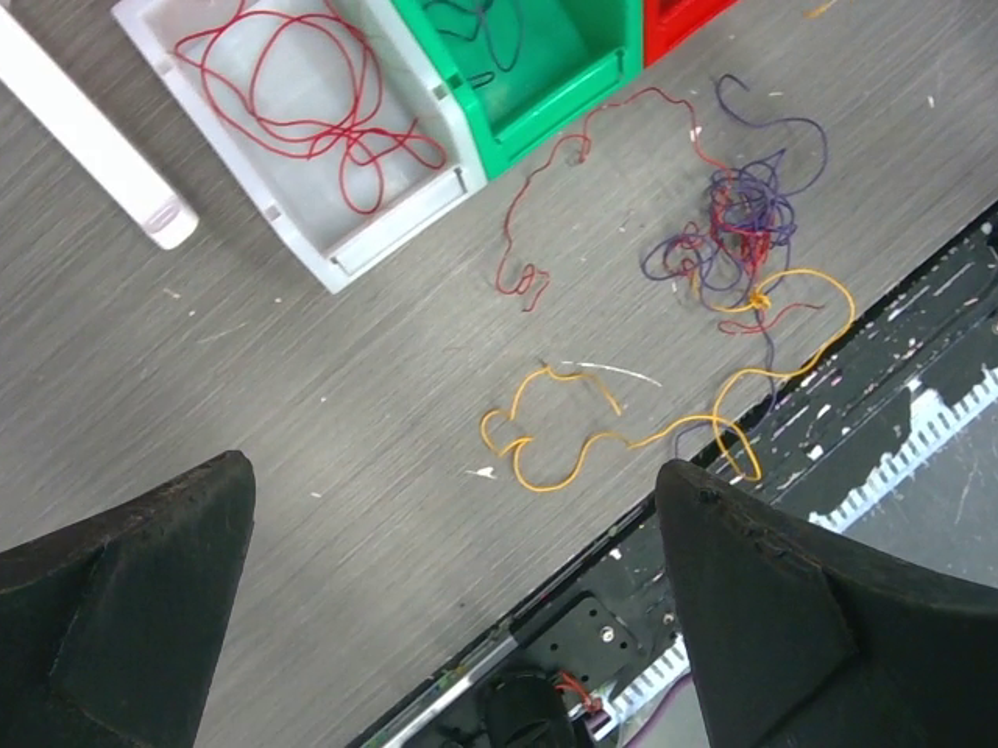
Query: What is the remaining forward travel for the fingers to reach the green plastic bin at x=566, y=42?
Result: 36.8 centimetres.
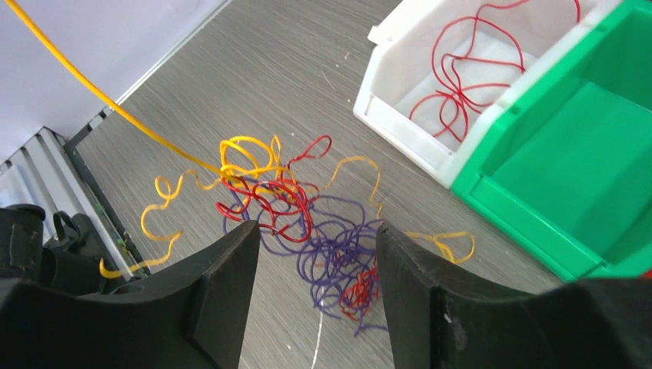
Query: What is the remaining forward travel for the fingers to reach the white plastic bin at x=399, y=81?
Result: 20.9 centimetres.
